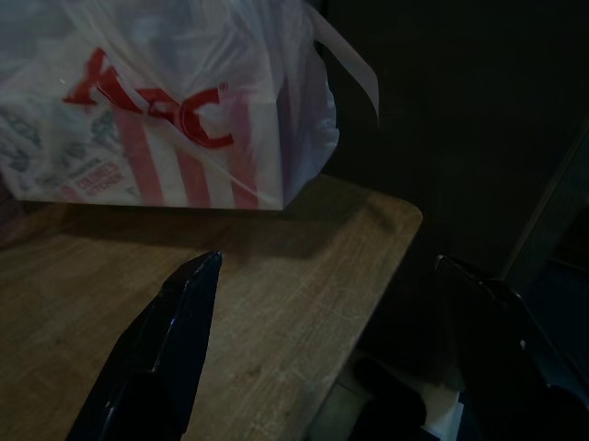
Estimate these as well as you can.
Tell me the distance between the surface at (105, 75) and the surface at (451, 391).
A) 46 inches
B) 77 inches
A
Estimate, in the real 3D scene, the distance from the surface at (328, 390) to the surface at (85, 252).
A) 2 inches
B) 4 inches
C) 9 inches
C
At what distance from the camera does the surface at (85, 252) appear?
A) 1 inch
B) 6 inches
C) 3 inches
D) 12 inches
D
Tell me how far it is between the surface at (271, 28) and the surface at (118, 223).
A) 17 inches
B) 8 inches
B
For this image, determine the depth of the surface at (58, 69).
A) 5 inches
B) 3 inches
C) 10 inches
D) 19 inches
C
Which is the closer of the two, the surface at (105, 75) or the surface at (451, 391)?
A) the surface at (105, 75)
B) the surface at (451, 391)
A
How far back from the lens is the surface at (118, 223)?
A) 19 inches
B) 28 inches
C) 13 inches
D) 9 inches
C
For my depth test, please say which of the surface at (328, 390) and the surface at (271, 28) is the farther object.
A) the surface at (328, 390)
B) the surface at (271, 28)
B
